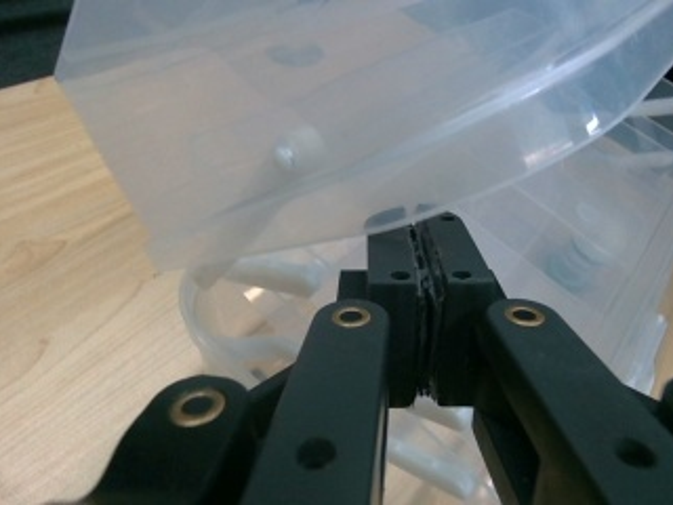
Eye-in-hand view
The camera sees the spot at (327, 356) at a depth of 6.5 cm.
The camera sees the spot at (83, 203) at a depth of 35.9 cm.
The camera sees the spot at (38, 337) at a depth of 29.2 cm.
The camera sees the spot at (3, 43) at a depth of 150.8 cm.
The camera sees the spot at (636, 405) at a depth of 5.1 cm.
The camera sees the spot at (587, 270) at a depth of 39.4 cm.
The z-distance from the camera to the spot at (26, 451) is 25.4 cm.
